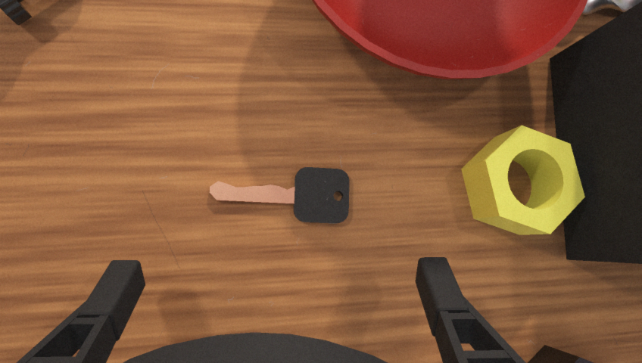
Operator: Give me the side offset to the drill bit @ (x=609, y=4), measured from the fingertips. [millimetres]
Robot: I'd say 152 millimetres right.
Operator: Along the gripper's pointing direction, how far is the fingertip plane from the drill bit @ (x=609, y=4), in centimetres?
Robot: 10.2 centimetres.
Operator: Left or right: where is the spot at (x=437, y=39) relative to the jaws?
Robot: Right, as far as I can tell.
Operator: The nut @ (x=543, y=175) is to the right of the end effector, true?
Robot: Yes
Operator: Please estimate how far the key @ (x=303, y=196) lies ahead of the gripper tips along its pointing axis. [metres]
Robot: 0.036 metres.
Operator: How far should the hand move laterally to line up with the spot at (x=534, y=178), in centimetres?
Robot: It comes to 10.9 centimetres right.
